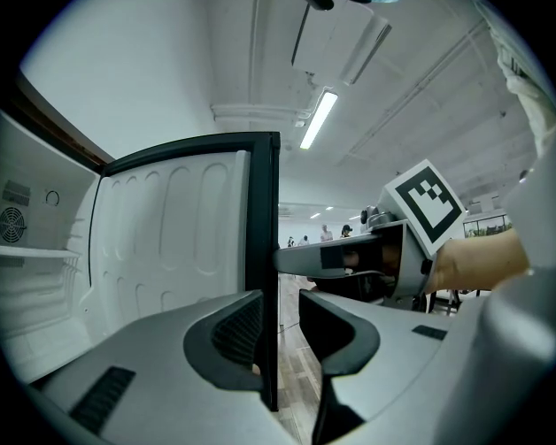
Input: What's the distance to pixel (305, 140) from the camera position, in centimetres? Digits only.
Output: 216
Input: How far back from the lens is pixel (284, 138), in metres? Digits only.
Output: 2.30
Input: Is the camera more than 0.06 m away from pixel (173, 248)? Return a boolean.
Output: True
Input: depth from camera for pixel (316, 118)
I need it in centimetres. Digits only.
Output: 166
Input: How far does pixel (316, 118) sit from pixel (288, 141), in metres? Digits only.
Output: 0.81
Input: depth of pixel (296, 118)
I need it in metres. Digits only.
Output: 1.62
